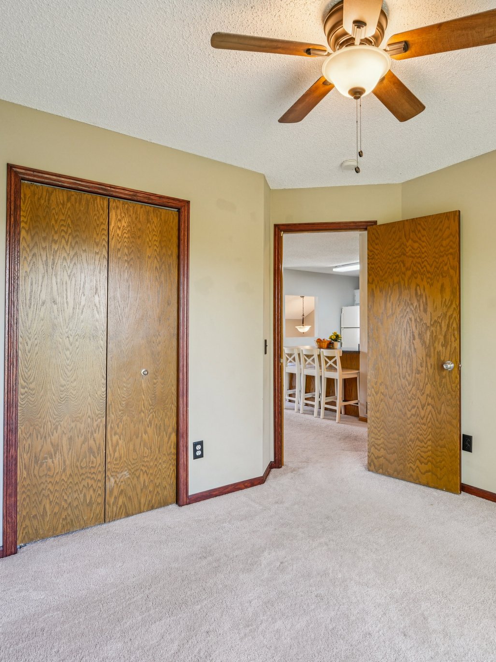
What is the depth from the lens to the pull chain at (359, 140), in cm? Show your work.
Edge pixels: (359, 98), (358, 172)
Physical size parallel to the image plane ≈ 29.0 cm
Size in pixels = √((359 − 358)² + (172 − 98)²) = 74 px
Focal length ≈ 390 px
Distance from the camera = focal length × physical size ÷ size in pixels = 390 × 29.0 ÷ 74 = 152.8 cm
